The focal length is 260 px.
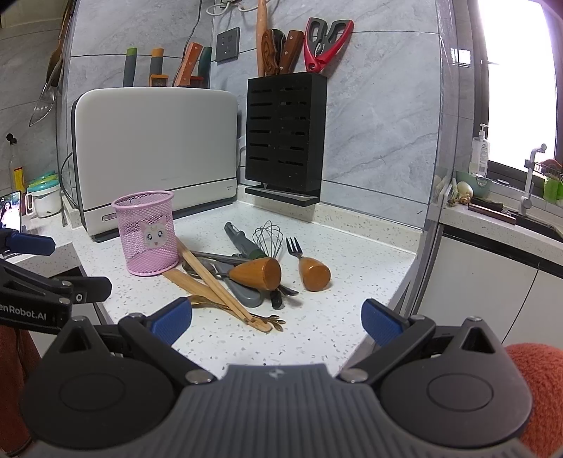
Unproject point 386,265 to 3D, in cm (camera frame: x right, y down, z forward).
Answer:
(16.5, 4.2, 37.0)

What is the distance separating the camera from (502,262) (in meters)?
0.631

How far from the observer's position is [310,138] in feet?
1.440

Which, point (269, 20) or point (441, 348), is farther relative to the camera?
point (269, 20)

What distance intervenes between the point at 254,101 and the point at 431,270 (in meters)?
0.792

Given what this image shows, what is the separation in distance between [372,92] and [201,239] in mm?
391

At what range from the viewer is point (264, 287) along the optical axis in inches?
10.32

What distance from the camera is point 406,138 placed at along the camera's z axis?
0.373m

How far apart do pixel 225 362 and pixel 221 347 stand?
0.018 metres

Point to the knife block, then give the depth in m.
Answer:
(285, 137), 0.467 m

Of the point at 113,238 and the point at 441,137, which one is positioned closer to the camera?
the point at 441,137

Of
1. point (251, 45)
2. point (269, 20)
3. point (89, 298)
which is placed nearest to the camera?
point (89, 298)

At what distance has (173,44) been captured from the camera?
0.500m

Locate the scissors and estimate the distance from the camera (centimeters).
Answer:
[326, 42], 38.1 centimeters

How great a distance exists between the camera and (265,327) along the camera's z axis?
241mm

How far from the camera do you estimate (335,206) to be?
0.495m

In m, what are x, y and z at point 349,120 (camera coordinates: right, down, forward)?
(0.130, -0.210, 0.429)

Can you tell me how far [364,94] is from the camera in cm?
39.4

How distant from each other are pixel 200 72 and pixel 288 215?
393mm
